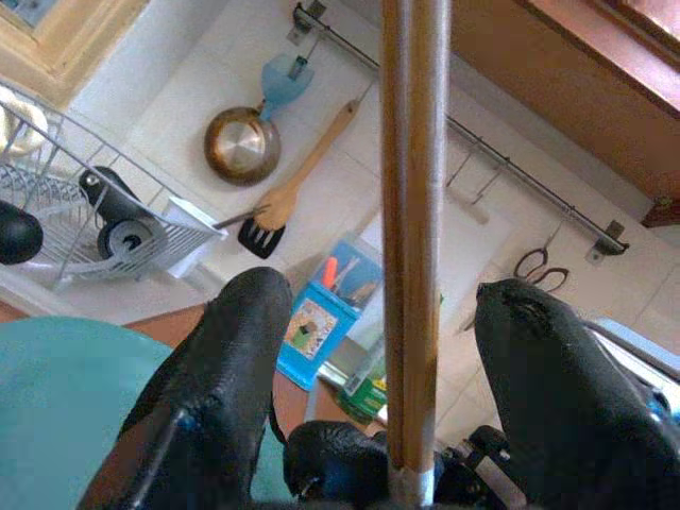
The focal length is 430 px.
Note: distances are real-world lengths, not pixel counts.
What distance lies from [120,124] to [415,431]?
0.830 metres

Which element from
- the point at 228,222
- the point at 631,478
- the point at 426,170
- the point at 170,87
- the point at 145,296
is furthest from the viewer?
the point at 170,87

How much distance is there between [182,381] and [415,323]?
0.152 feet

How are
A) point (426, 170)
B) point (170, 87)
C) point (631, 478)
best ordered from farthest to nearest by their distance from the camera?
point (170, 87), point (426, 170), point (631, 478)

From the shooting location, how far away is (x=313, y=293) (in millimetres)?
667

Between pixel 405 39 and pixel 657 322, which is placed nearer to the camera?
pixel 405 39

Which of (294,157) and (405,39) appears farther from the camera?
(294,157)

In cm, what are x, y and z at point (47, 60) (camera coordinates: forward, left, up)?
(58.4, 41.0, 27.4)

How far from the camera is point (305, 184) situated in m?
0.799

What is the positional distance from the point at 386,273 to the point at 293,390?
1.848 ft

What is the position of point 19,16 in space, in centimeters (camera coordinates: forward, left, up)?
(55.4, 42.4, 31.6)

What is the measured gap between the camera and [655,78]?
20.55 inches

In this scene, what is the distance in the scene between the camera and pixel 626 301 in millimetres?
818

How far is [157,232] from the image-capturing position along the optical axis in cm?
50.8

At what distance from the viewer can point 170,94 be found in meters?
0.789

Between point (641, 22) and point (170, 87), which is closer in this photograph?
point (641, 22)

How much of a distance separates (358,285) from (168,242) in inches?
12.42

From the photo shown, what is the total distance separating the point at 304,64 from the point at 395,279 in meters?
0.786

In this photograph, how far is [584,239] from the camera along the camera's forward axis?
0.808m

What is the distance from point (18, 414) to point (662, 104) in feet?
2.304

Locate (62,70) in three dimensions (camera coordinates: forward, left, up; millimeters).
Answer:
(596, 398, 265)

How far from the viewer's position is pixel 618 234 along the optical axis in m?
0.804

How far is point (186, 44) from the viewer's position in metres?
0.770
